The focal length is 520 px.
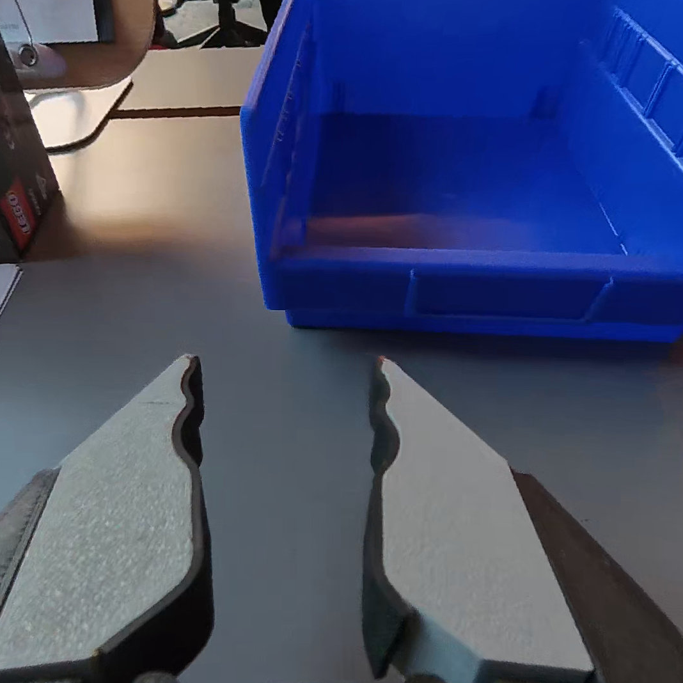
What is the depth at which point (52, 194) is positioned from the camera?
1.144ft

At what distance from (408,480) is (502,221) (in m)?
0.284

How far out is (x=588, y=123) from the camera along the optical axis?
1.296ft

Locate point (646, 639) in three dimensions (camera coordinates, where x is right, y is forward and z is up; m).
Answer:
(0.038, 0.065, -0.039)

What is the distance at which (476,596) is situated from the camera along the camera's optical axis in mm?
69

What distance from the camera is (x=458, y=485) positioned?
3.56 inches

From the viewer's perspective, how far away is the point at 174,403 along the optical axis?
0.107 meters

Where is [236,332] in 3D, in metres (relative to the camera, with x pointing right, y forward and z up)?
(-0.055, 0.261, 0.002)

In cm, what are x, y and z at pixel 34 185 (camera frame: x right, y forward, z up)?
(-19.6, 32.3, 9.6)

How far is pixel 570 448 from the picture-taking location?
21.8 cm

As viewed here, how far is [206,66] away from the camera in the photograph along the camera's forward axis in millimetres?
540

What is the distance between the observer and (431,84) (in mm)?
443

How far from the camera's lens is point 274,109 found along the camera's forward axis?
0.239 metres
